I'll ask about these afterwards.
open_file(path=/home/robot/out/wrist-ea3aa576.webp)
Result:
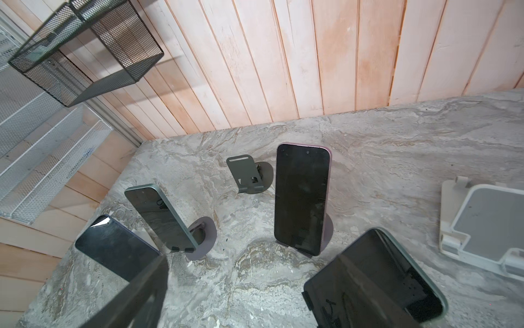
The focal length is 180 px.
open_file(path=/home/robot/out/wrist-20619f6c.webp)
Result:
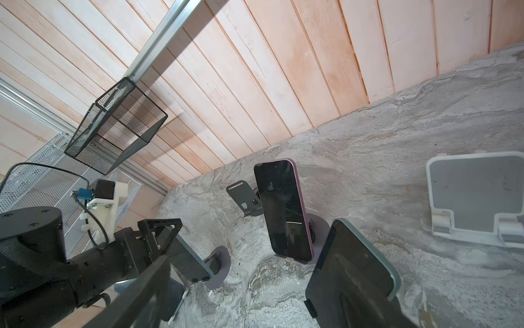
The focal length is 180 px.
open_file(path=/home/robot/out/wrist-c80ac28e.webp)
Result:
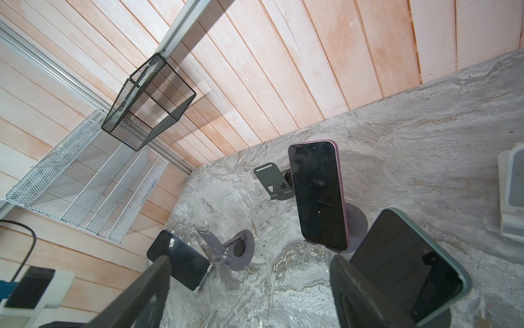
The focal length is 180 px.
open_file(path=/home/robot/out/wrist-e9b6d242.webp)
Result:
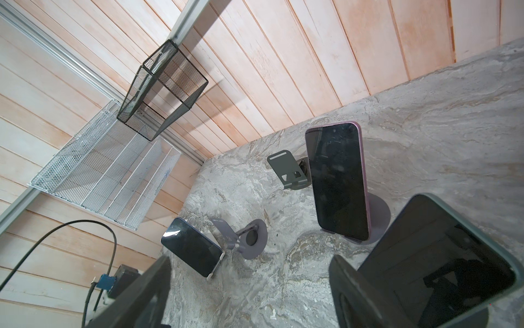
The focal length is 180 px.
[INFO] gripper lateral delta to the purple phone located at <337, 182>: 0.12 m right
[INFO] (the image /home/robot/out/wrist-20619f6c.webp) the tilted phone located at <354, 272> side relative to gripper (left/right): right
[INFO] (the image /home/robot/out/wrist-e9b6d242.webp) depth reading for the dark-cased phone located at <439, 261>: 0.14 m
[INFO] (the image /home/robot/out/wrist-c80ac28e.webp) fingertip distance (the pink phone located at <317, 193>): 0.19 m
